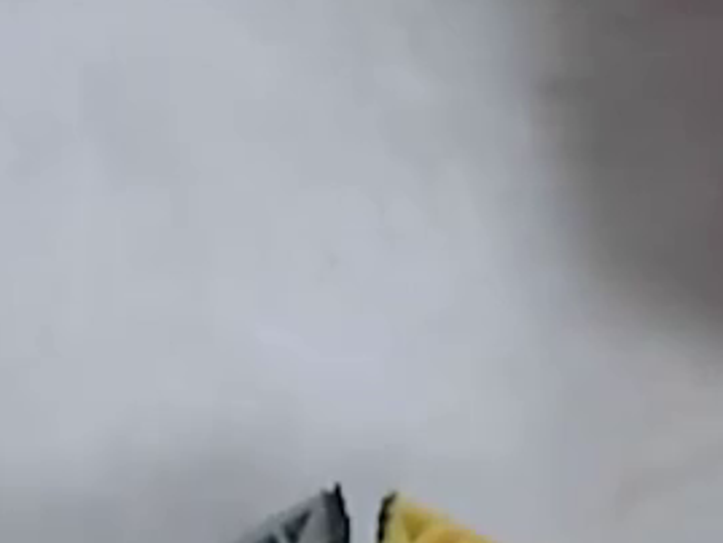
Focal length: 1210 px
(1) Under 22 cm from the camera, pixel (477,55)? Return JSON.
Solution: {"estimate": true}
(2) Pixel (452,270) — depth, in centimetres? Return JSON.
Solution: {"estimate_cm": 15.0}
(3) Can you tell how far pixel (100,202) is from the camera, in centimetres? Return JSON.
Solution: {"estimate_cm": 15.7}
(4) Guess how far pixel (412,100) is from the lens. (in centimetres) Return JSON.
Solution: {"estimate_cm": 15.6}
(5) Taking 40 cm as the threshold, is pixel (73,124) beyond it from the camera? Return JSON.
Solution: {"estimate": false}
